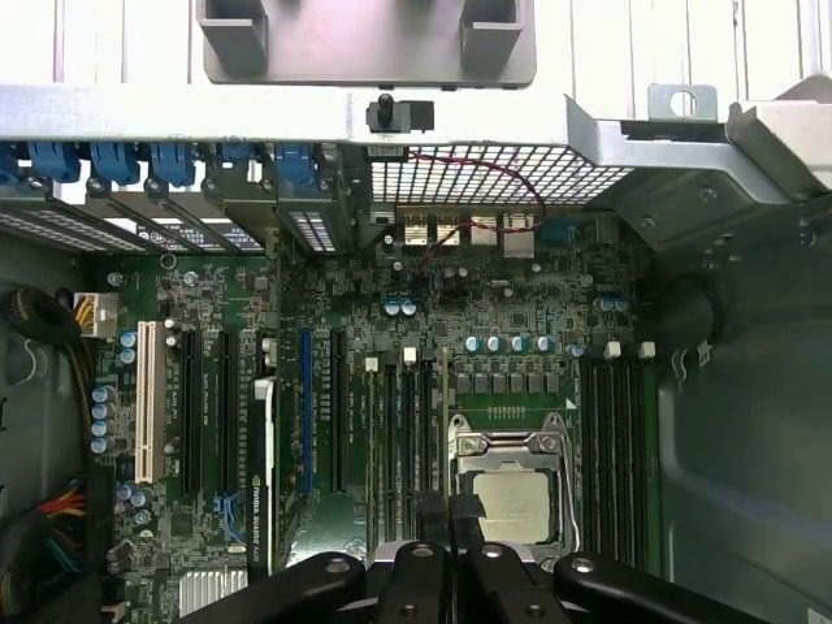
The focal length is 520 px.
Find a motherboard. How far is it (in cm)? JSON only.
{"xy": [290, 395], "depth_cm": 24.2}
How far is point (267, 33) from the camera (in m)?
0.311
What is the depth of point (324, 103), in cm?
14.8
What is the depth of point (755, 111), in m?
0.161
